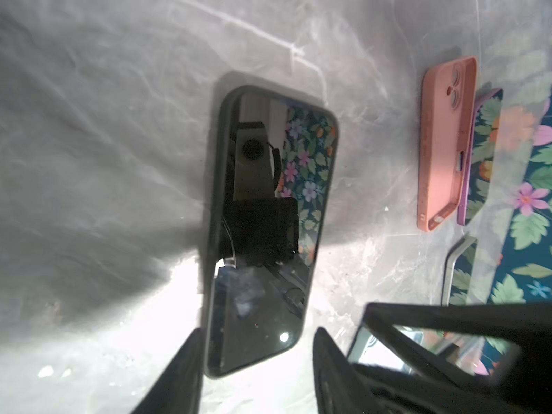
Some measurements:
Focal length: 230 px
Question: how far away is the spot at x=4, y=84 from the spot at x=280, y=315
[mm] A rough figure will do. Tell me briefly.
Answer: ~161 millimeters

Question: Tell me the distance from the viewpoint to the spot at x=7, y=108. [mm] A rough figure will do. Tell me briefly.
Answer: Around 69 millimeters.

Question: What's the depth to the spot at x=513, y=342, in mm? A rough figure will do. Tell me briefly.
Answer: Around 106 millimeters.

Question: Depth reading at the spot at x=504, y=102, in mm? A rough figure will do. Tell me briefly.
Answer: Estimated at 330 millimeters.

Question: I'd like to know which is nearer the camera: the spot at x=280, y=315 or the spot at x=152, y=227. Answer in a sentence.
Answer: The spot at x=152, y=227 is in front.

Question: is the spot at x=338, y=62 closer than 70 millimeters to the camera
Yes or no?
Answer: no

